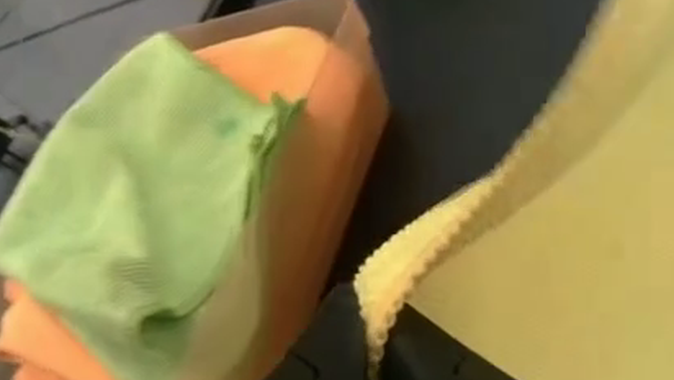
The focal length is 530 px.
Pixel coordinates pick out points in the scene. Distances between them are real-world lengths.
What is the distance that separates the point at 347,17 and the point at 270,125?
71 mm

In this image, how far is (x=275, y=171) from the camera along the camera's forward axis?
20.9 cm

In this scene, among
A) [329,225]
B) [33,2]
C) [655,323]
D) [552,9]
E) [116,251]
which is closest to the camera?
[655,323]

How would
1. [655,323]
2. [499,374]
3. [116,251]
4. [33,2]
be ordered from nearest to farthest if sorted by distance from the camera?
[499,374] → [655,323] → [116,251] → [33,2]

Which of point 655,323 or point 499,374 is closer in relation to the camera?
point 499,374

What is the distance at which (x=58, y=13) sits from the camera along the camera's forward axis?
3.744m

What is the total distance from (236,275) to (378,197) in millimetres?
92

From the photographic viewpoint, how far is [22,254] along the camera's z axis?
0.733 ft

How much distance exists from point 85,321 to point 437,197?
15.6 cm

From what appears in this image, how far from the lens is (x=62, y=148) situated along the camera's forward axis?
256 mm

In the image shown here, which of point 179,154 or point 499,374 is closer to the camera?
point 499,374

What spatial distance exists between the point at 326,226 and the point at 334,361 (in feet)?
0.580

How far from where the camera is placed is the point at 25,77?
333.6cm

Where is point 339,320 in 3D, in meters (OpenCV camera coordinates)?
(0.000, 0.021, 0.086)

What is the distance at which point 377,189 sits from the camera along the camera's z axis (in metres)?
0.266

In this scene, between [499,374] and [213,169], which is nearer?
[499,374]

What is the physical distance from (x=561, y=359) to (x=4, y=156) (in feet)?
9.352

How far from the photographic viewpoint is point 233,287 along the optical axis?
0.197 meters

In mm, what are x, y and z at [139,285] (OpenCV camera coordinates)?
(-73, 35, 191)

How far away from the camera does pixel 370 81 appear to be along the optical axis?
0.267 meters

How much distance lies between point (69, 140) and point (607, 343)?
24.8 cm

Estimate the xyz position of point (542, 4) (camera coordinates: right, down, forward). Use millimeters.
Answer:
(107, -97, 287)

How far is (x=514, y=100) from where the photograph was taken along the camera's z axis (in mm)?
258
